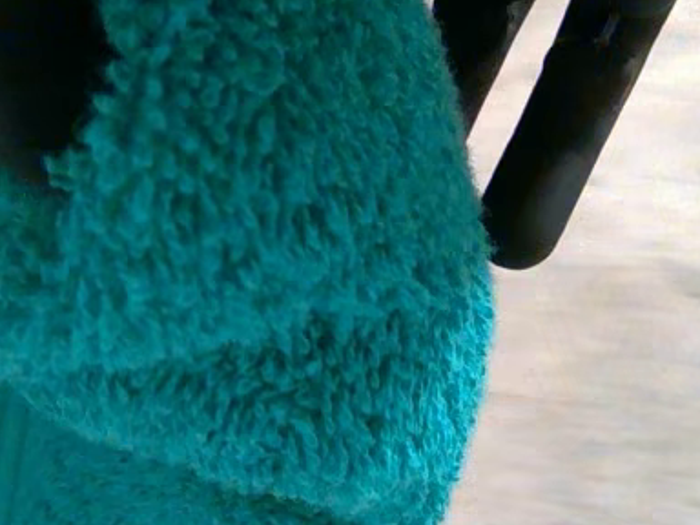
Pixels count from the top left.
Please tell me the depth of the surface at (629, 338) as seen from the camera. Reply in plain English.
The z-distance from the camera to the surface at (629, 338) is 53.7 cm.
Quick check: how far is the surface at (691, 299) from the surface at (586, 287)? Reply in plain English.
The surface at (586, 287) lies at a distance from the surface at (691, 299) of about 7.5 cm.
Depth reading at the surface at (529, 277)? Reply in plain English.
The surface at (529, 277) is at a depth of 55.1 cm.
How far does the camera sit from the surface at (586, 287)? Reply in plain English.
The camera is separated from the surface at (586, 287) by 54.8 cm.
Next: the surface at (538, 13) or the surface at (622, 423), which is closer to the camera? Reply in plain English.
When the surface at (538, 13) and the surface at (622, 423) are compared by distance to the camera, the closer is the surface at (622, 423).
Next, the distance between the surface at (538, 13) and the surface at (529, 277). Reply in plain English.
The actual distance between the surface at (538, 13) and the surface at (529, 277) is close to 23.4 cm.
